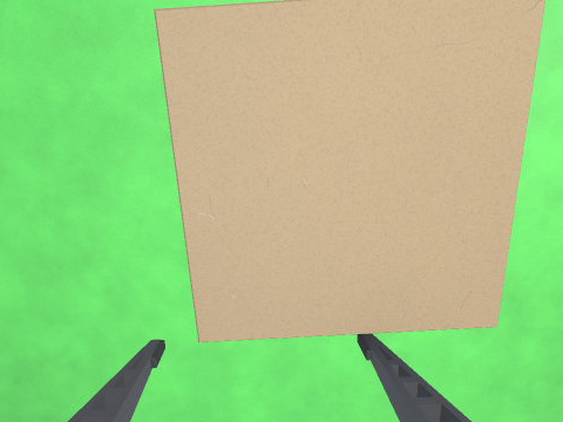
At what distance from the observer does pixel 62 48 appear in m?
0.186

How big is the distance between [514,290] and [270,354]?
185 mm

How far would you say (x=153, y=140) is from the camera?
202 mm

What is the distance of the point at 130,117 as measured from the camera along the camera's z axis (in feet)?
0.649

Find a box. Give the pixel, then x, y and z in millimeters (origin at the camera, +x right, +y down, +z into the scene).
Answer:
[347, 161], at (25, -19, 126)

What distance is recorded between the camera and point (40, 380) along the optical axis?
0.245m

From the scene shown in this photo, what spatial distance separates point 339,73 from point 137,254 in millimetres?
180

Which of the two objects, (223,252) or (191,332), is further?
(191,332)

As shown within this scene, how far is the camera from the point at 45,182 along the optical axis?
0.205 m

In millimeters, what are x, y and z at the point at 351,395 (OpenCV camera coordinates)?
(55, 148, 262)

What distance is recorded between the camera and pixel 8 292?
225 mm

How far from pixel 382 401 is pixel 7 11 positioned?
1.216 feet

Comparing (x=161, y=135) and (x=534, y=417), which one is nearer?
(x=161, y=135)

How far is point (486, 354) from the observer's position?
257mm

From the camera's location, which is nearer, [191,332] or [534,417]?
[191,332]

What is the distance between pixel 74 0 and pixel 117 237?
0.474 ft

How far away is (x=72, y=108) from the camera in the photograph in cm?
19.5

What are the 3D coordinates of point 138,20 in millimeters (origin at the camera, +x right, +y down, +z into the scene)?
(-84, -111, 184)
